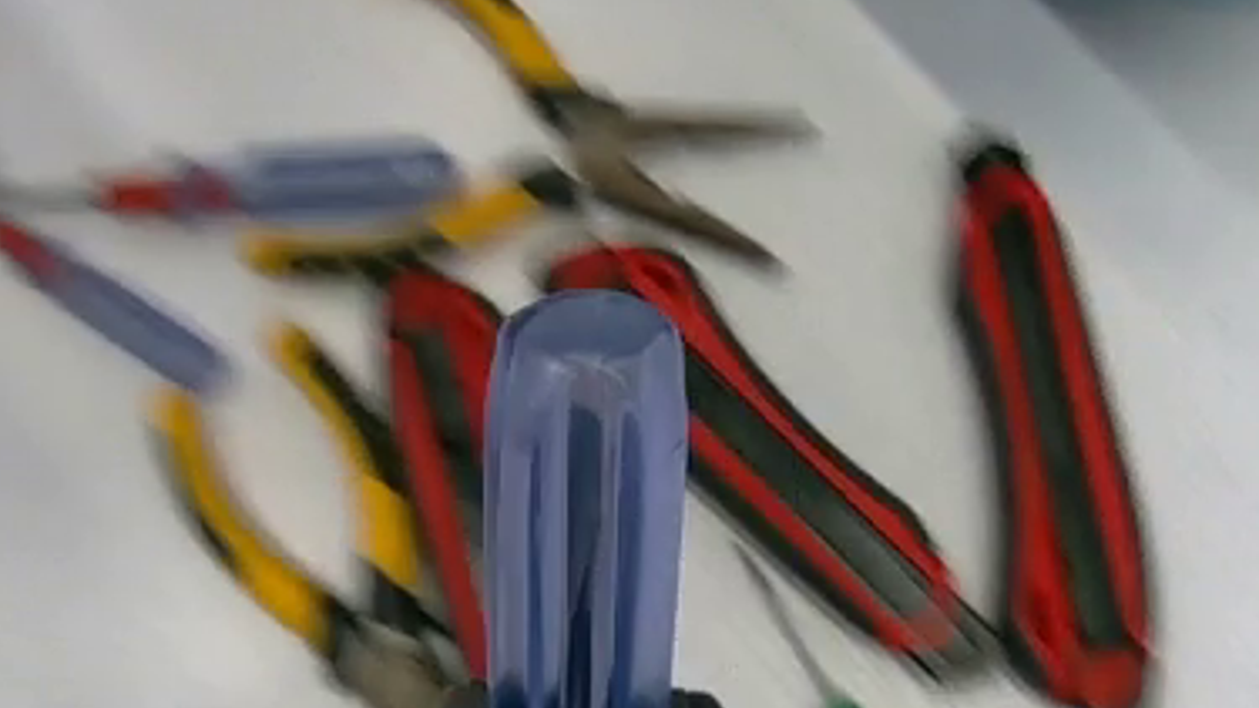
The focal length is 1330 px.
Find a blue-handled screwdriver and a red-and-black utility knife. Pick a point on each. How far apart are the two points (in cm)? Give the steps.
Blue-handled screwdriver: pixel (589, 411), depth ~ 12.4 cm
Red-and-black utility knife: pixel (1072, 622), depth ~ 33.3 cm
Difference in the image plane ~ 12.7 cm
Depth difference = 33.3 - 12.4 = 20.9 cm
Total distance = sqrt(difference in the image plane**2 + depth difference**2) = sqrt(12.7**2 + 20.9**2) = 24.5 cm
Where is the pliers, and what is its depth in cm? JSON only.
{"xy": [595, 169], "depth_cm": 38.4}
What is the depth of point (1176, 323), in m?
0.359
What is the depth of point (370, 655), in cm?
35.8
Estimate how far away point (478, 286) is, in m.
0.379
